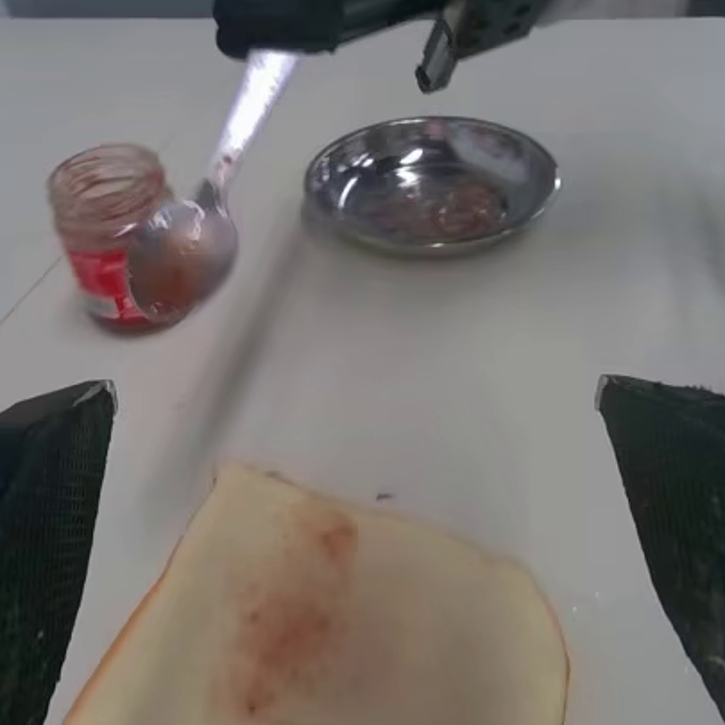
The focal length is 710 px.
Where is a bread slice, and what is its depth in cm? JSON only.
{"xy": [330, 641], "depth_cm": 23.7}
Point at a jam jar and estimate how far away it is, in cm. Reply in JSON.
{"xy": [106, 235], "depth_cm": 34.1}
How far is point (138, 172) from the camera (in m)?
0.361
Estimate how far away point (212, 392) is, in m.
0.332
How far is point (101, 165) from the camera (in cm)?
36.2
